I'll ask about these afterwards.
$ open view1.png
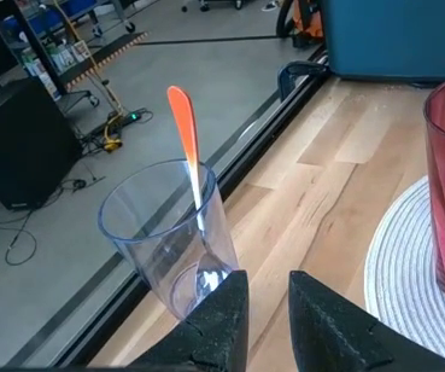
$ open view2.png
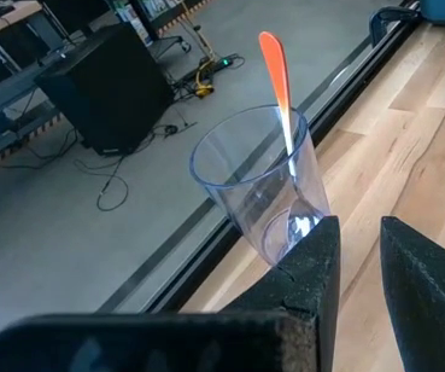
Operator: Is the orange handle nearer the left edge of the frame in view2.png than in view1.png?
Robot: No.
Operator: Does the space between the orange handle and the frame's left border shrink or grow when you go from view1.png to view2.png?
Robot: Grow.
